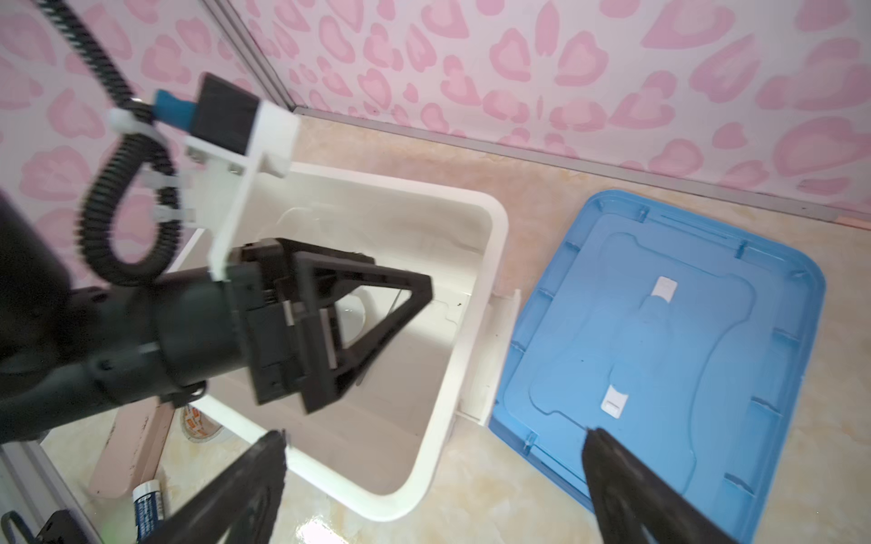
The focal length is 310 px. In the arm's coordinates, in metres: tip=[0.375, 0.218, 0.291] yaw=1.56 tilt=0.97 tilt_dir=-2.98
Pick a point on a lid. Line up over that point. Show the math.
Lid: pixel (667, 327)
Where the gripper would land: (492, 442)
Offset right in the image: about 0.202 m
Offset up in the image: about 0.104 m
Image right, in the arm's axes = (cos(yaw), sin(yaw)) = (cos(1.56), sin(1.56)) = (0.011, 1.000)
Image up, in the arm's axes = (-sin(yaw), cos(yaw)) = (-1.000, 0.011)
Move = offset right * image right + offset up * image up = 0.202 * (0.011, 1.000) + 0.104 * (-1.000, 0.011) = (-0.102, 0.203) m
Target = tip + move = (0.375, 0.218) + (-0.102, 0.203) = (0.273, 0.421) m
Length of the move = sqrt((-0.102)^2 + 0.203^2) = 0.227 m
Lined up to begin with (within 0.02 m)? 0.227 >= 0.02, so no
